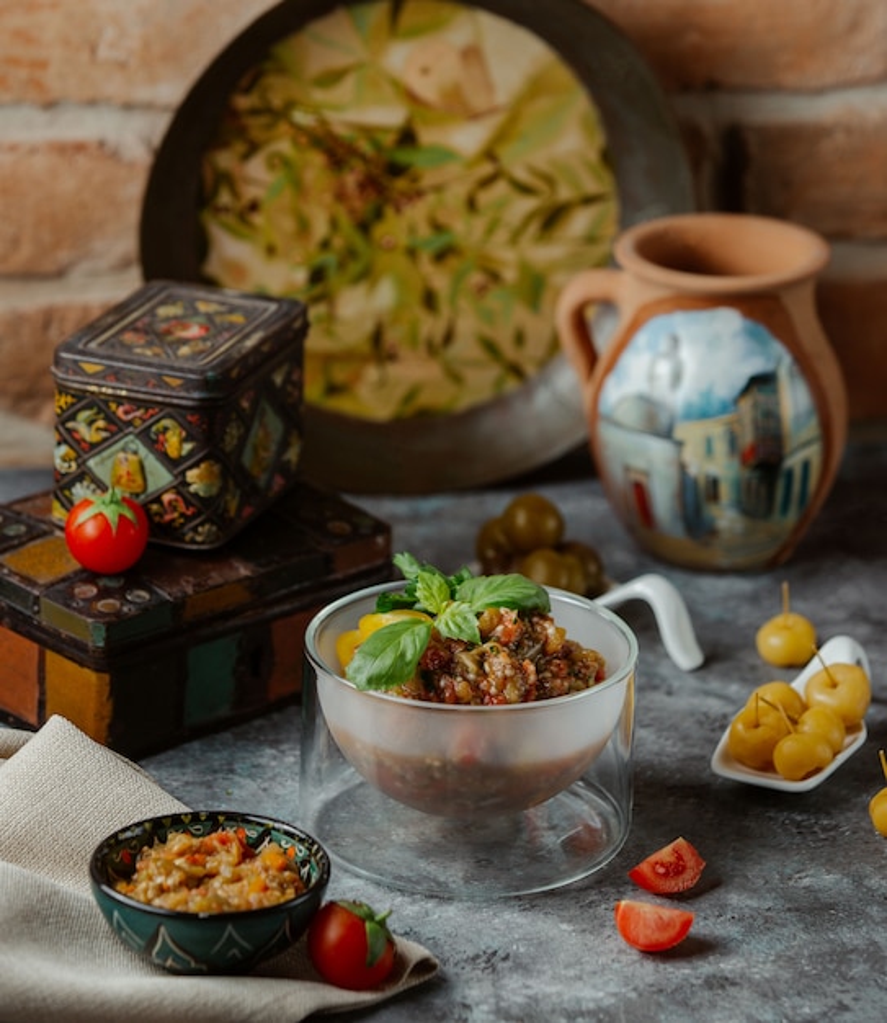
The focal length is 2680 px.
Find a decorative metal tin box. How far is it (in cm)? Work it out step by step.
Pixel: (183, 409)
Edge pixels: (53, 507), (304, 317)
Size in the image = √((304 - 53)² + (507 - 317)²) = 315 px
True size ≈ 13.4 cm
Depth = focal length × true size / size in the image = 2680 × 13.4 / 315 = 114.0 cm
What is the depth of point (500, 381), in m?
1.414
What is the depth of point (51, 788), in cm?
103.4
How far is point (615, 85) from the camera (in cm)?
136.0
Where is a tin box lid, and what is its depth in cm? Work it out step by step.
Pixel: (180, 340)
Edge pixels: (53, 366), (304, 321)
Size in the image = √((304 - 53)² + (366 - 321)²) = 255 px
True size ≈ 11.0 cm
Depth = focal length × true size / size in the image = 2680 × 11.0 / 255 = 115.6 cm
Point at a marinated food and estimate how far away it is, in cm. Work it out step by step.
Pixel: (468, 643)
Edge pixels: (340, 636), (601, 656)
Size in the image = √((601 - 340)² + (656 - 636)²) = 262 px
True size ≈ 10.0 cm
Depth = focal length × true size / size in the image = 2680 × 10.0 / 262 = 102.3 cm
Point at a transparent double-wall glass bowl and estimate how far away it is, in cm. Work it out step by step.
Pixel: (469, 770)
Edge pixels: (303, 770), (629, 770)
Size in the image = 629 - 303 = 326 px
True size ≈ 12.7 cm
Depth = focal length × true size / size in the image = 2680 × 12.7 / 326 = 104.4 cm
